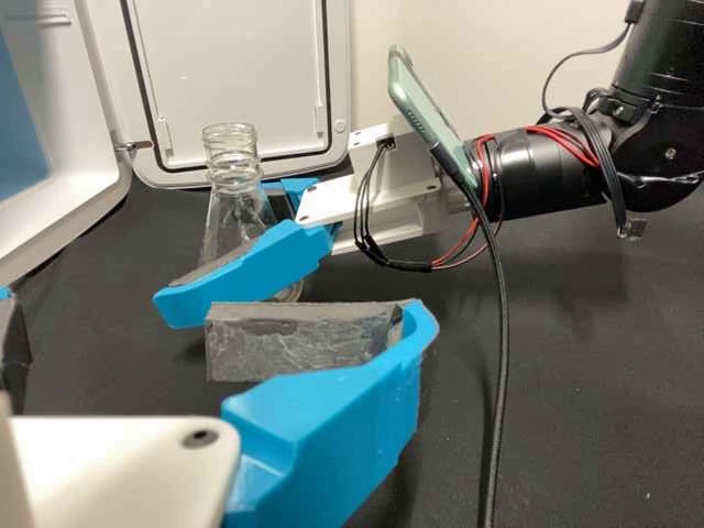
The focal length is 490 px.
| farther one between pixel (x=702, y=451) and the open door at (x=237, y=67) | The open door at (x=237, y=67) |
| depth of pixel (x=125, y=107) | 535 millimeters |
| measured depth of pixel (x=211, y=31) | 535 millimeters |
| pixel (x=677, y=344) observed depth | 331 millimeters |
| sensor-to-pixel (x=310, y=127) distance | 620 millimeters |
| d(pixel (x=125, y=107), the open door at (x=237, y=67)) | 128 millimeters |
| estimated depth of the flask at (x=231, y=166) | 313 millimeters |
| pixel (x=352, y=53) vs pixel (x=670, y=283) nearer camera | Pixel (x=670, y=283) |
